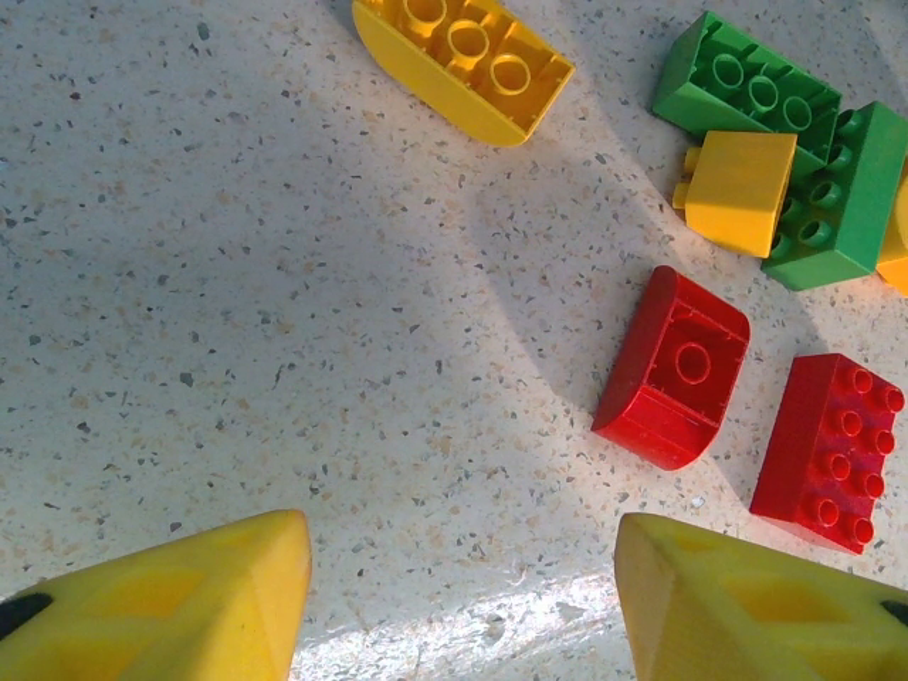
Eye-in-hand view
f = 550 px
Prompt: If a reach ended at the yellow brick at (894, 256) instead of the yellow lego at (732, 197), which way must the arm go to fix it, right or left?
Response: left

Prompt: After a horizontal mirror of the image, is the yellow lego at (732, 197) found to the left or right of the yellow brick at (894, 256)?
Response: right

